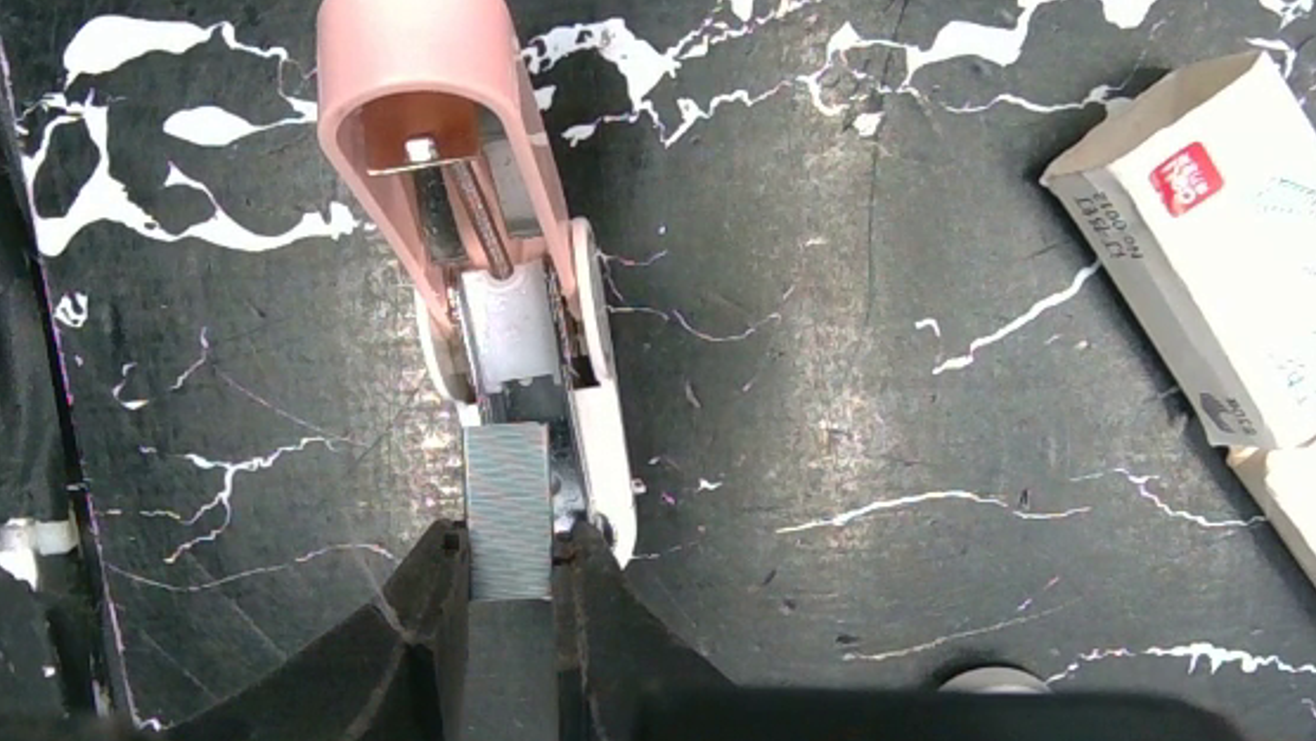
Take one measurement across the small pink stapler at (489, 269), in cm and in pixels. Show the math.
Actual size ≈ 2.8 cm
Opposite edges: (418, 294), (590, 235)
Size in the image = √((590 − 418)² + (294 − 235)²) = 182 px
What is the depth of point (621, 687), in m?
0.08
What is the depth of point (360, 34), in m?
0.10
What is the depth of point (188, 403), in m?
0.19
